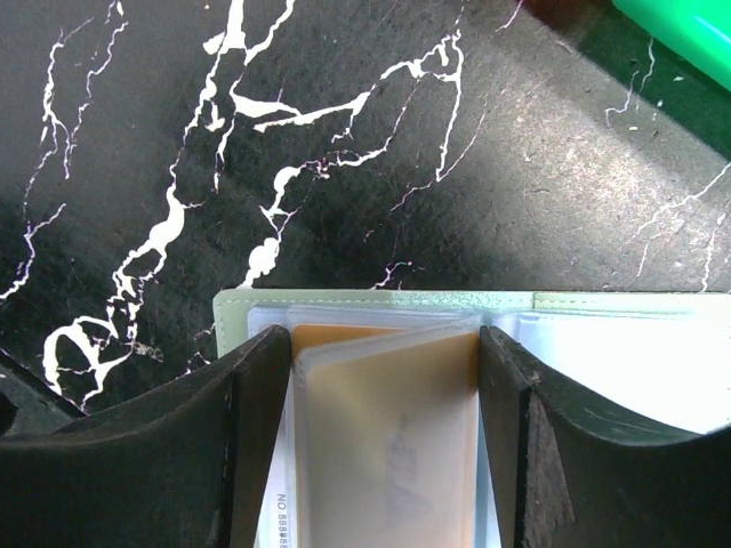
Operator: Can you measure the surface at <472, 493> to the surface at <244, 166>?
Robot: 12.2 cm
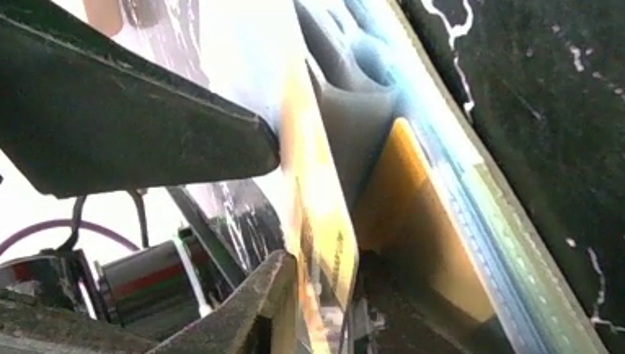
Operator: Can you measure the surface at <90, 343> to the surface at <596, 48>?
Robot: 9.4 cm
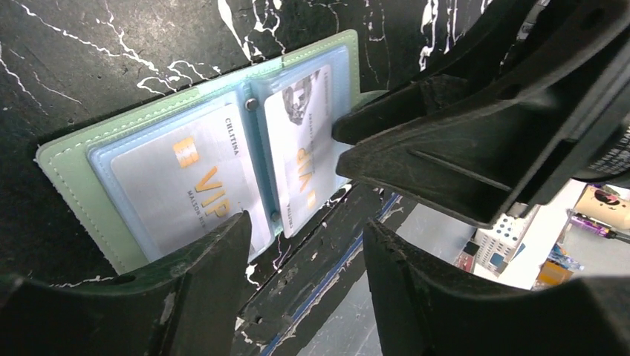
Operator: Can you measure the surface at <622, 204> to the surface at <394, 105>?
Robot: 308.2 cm
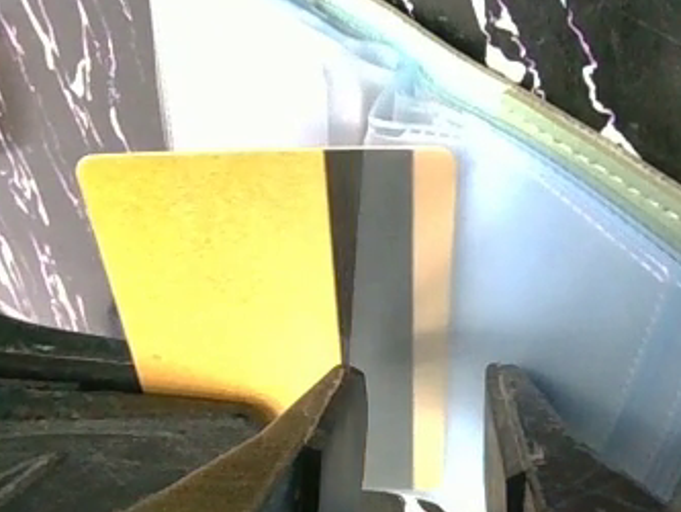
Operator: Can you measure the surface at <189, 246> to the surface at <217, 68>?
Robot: 5.0 cm
